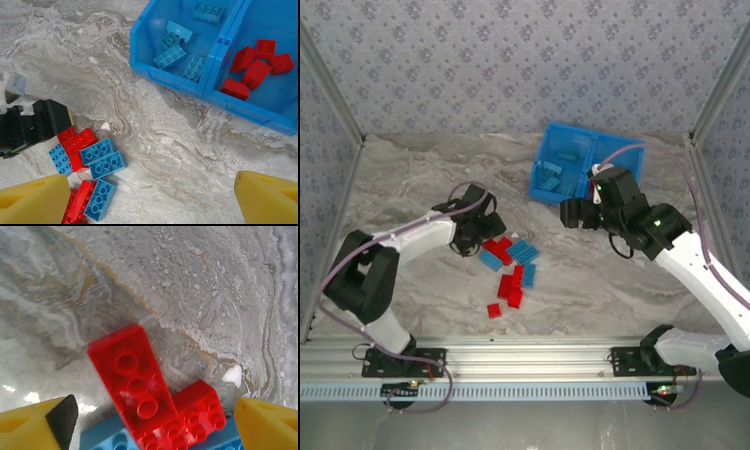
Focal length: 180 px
Operator: I need to know whether the red brick at (135, 384) is less than 30 millimetres from the hand's fingertips.
Robot: Yes.
